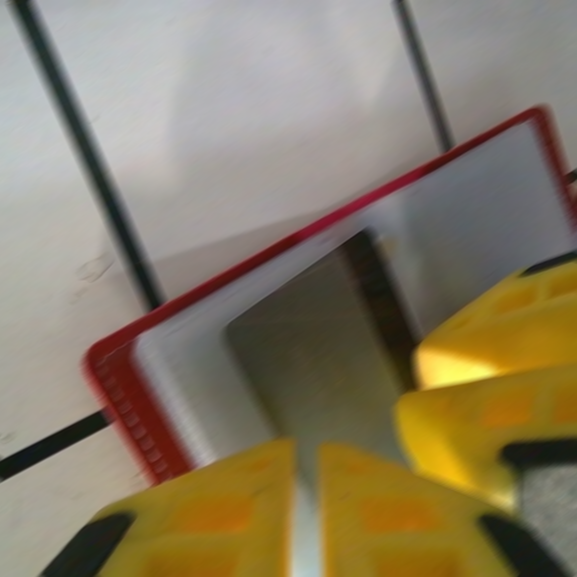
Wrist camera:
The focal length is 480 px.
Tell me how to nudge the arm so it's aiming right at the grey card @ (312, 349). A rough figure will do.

Move 0 centimetres right and 1 centimetre up.

